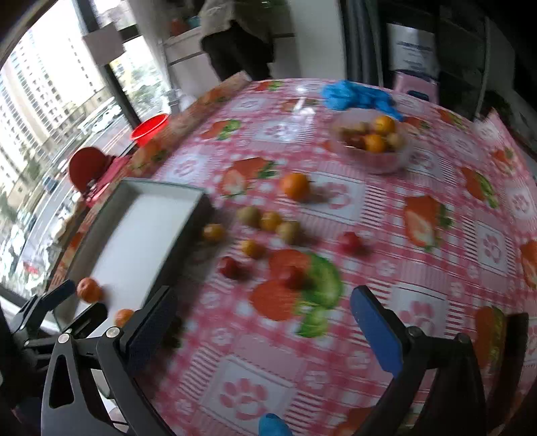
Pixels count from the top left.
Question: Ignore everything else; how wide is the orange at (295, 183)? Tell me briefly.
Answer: About 0.033 metres, judging by the image.

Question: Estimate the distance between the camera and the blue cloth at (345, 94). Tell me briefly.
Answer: Approximately 0.336 metres.

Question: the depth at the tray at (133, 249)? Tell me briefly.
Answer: Approximately 0.255 metres.

